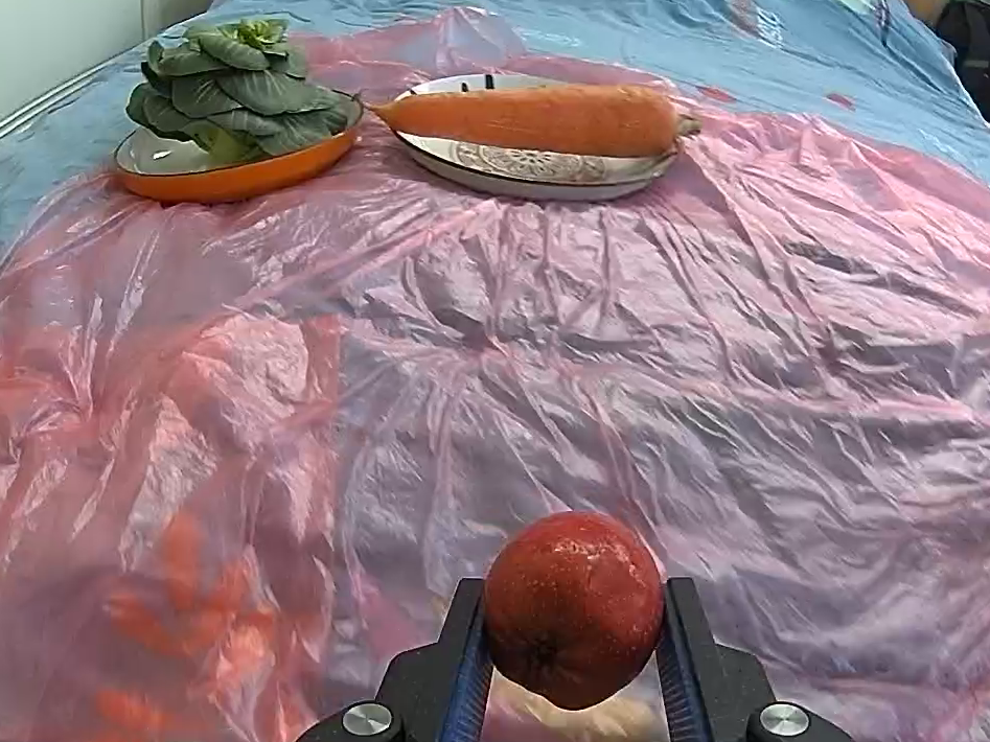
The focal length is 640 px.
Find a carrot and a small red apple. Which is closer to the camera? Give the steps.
Carrot: at (593, 120), depth ≈ 36.6 cm
Small red apple: at (575, 602), depth ≈ 9.9 cm
Compare the depths: 9.9 < 36.6
Answer: small red apple
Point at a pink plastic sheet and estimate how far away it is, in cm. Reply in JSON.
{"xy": [227, 450], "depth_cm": 18.0}
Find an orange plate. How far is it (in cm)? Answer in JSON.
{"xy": [232, 182], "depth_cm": 30.1}
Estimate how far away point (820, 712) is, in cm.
16.5
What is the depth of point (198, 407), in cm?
18.6
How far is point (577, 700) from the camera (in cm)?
10.4
